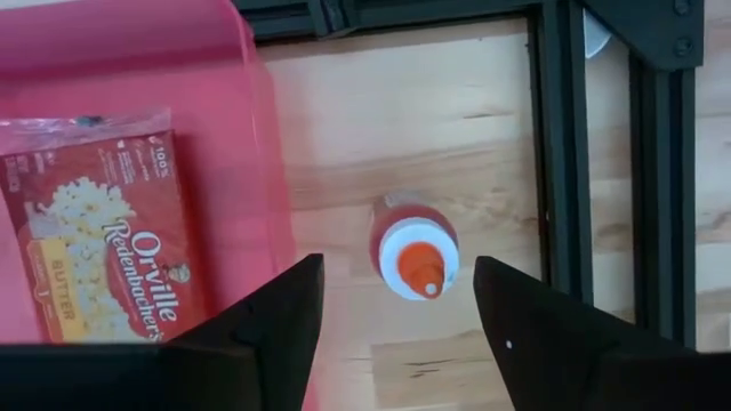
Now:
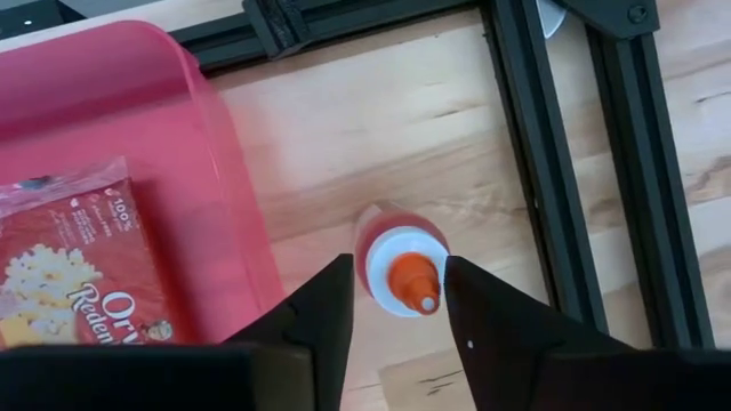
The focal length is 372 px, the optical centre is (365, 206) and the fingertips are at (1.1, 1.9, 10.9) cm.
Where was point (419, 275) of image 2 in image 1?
[426, 263]
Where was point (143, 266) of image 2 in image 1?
[172, 212]
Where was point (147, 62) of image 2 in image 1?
[208, 25]
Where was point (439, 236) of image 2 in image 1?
[451, 232]
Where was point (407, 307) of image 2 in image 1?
[412, 290]
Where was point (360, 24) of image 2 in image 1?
[410, 17]
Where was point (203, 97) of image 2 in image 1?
[253, 66]
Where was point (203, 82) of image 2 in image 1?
[255, 52]
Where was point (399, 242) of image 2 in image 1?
[413, 231]
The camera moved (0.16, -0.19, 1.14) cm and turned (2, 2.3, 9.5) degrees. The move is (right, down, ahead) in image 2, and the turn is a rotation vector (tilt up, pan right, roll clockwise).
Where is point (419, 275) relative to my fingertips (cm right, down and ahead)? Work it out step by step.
In image 1: (426, 263)
Lens distortion: small, but the point shifts too little to triangulate reliably
Depth by eye ≈ 10.5 cm
Right of the camera = (x − centre x) × depth / focal length = (419 − 365) × 10.5 / 372 = 1.5 cm
Down from the camera = (y − centre y) × depth / focal length = (275 − 206) × 10.5 / 372 = 1.9 cm
Offset = (right, down, depth) − fingertips = (1.5, 1.9, 10.5) − (1.1, 1.9, 10.9) = (0.4, 0.0, -0.4) cm
Would closing now pinch that exact spot? yes
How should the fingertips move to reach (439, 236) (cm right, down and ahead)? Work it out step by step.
In image 1: (451, 232)
Lens distortion: small
Without the rotation = (451, 232) rotated by (-2, -2.3, -9.5) degrees = (440, 231)
Parallax in y = 231 − 236 = -5 px, too small to triangulate
Depth by eye ≈ 12.2 cm
Right of the camera = (x − centre x) × depth / focal length = (439 − 365) × 12.2 / 372 = 2.4 cm
Down from the camera = (y − centre y) × depth / focal length = (236 − 206) × 12.2 / 372 = 1.0 cm
Offset = (right, down, depth) − fingertips = (2.4, 1.0, 12.2) − (1.1, 1.9, 10.9) = (1.3, -0.9, 1.3) cm
Would closing now pinch that exact spot? no
